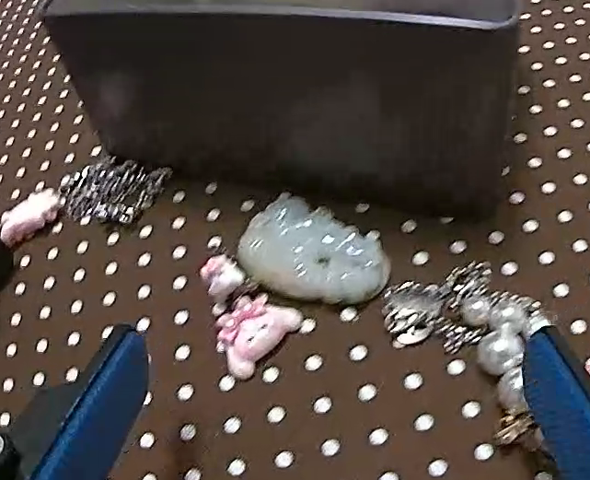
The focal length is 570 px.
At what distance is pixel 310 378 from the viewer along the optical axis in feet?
0.483

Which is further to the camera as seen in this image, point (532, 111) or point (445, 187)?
point (532, 111)

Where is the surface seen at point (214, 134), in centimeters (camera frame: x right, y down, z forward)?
(-2.5, -3.3, 17.5)

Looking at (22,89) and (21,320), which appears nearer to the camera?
(21,320)

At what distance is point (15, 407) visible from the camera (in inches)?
6.02

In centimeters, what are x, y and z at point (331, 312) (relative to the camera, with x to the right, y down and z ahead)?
(1.0, 2.0, 15.8)

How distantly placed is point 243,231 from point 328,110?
1.99 inches

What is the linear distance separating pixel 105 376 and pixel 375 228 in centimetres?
9.9

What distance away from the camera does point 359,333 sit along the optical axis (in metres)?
0.153

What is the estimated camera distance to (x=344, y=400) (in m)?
0.142

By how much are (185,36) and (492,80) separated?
0.267 feet

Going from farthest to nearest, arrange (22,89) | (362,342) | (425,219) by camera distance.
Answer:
1. (22,89)
2. (425,219)
3. (362,342)

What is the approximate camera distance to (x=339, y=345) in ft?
0.497

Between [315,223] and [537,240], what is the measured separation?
6.7 centimetres

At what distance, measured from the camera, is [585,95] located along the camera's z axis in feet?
0.635

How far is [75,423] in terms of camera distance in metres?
0.085

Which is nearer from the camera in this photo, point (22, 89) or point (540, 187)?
point (540, 187)

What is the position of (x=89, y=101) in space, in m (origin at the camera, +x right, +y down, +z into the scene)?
(-0.072, -0.046, 0.185)

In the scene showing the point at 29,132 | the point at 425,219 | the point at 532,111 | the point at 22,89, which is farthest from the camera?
the point at 22,89

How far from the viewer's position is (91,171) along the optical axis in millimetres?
207

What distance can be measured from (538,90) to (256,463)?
165 mm

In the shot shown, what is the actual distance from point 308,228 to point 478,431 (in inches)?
2.97

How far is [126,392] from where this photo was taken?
0.109 metres
